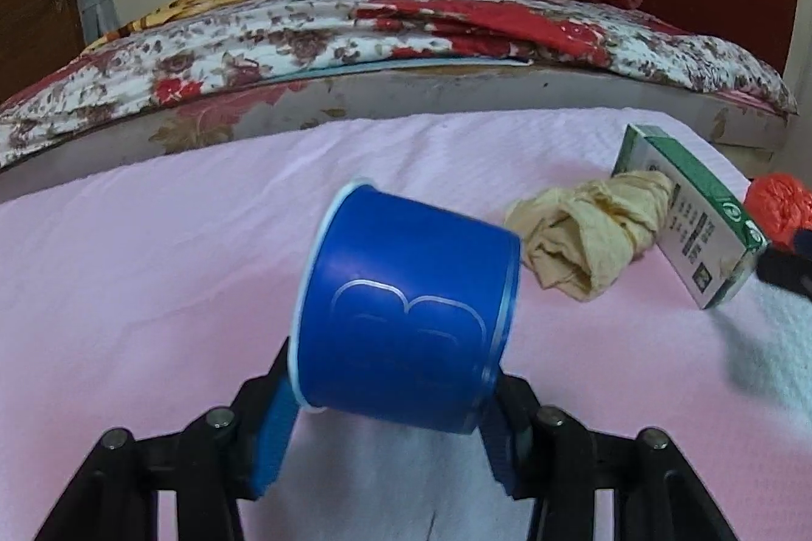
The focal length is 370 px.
1. Distance from camera: which is greater, the pink table cover or the blue cup?
The pink table cover.
2. Could you tell me the width of the blue cup (inches)?
2.1 inches.
3. What depth would a depth sensor at the camera report for the yellow cloth (inches)?
6.3 inches.
